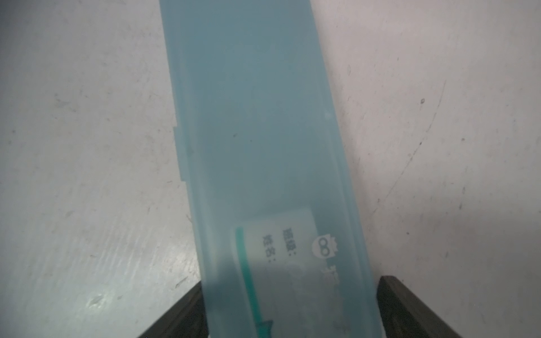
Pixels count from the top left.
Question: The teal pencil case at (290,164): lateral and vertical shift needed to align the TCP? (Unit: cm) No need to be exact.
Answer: left: 0 centimeters / up: 5 centimeters

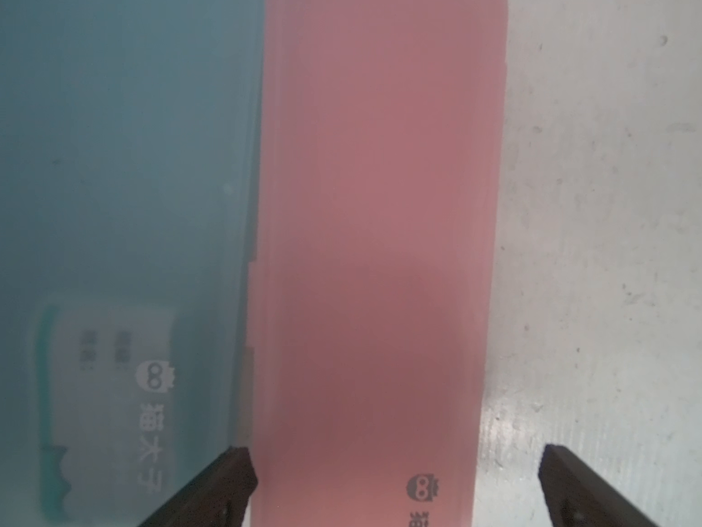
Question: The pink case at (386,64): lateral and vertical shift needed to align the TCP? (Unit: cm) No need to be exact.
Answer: right: 0 centimeters / up: 10 centimeters

